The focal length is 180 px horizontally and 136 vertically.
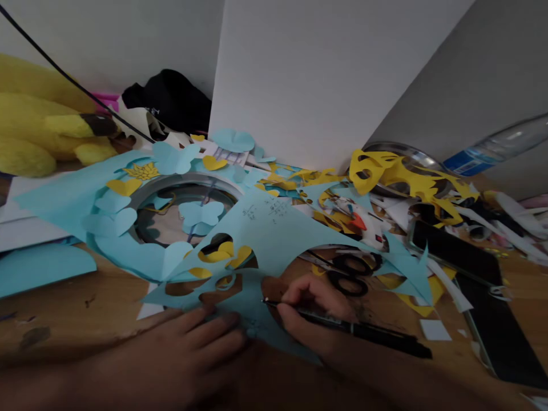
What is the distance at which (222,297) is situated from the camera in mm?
205

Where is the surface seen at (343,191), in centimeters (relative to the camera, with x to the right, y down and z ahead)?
(12.5, -3.5, 34.4)

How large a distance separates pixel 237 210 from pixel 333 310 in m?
0.155

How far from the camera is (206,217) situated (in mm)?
220

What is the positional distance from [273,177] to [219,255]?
19.6cm

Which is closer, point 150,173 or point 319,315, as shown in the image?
point 319,315

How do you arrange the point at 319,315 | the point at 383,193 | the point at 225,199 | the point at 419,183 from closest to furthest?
1. the point at 319,315
2. the point at 225,199
3. the point at 419,183
4. the point at 383,193

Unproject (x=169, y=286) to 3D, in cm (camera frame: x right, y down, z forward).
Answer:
(-12.1, 12.4, 20.0)

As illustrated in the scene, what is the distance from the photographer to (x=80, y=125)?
21.4 cm

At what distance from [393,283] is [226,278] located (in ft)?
0.759

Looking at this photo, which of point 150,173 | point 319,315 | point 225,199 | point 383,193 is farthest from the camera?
point 383,193

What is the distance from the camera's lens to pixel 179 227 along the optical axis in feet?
0.690

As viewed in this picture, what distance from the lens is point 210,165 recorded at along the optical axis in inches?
8.96

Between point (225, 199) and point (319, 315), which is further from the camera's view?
point (225, 199)

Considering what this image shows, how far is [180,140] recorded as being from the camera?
0.294m

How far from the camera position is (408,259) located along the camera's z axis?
0.289 m

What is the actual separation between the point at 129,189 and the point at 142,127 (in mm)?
196

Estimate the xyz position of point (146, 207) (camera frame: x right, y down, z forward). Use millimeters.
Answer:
(-164, 4, 218)

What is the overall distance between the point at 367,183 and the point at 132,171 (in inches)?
13.70

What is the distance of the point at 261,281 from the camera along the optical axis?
223 millimetres

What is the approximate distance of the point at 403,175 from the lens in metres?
0.338

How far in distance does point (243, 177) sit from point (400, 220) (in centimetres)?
29.2
